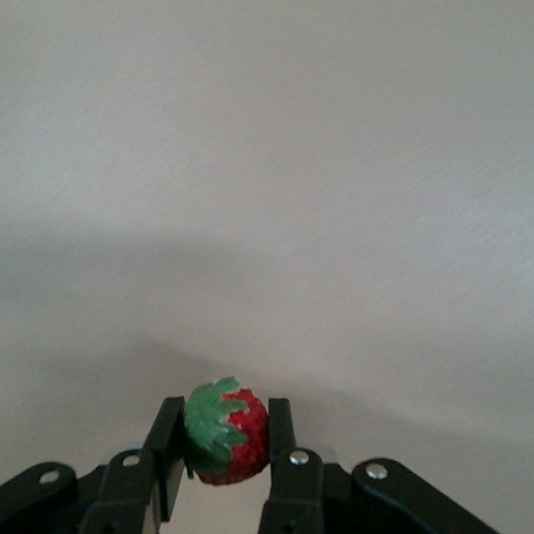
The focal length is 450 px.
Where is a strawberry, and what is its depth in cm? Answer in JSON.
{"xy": [225, 418], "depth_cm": 13.5}
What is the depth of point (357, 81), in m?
0.21
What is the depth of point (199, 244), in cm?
21.5
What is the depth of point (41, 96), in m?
0.22
